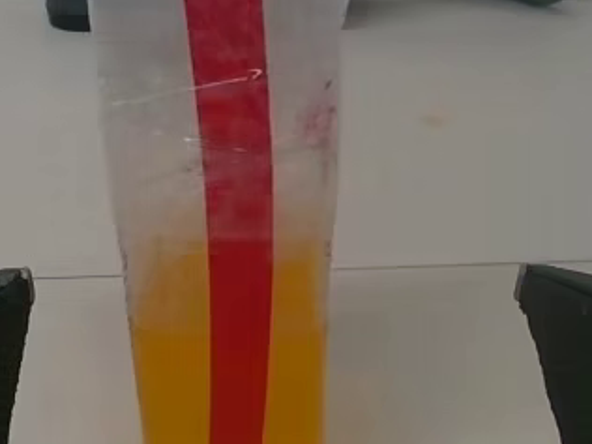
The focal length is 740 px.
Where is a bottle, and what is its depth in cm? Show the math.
Position in the image: (220, 152)
Endpoints: (103, 148), (338, 148)
Apparent size = 338 - 103 = 235 px
Real size ~ 4.1 cm
Distance from the camera = focal length * real size / apparent size = 740 * 4.1 / 235 = 12.9 cm
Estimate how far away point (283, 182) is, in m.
0.129
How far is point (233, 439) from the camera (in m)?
0.160
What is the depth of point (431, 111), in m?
0.375
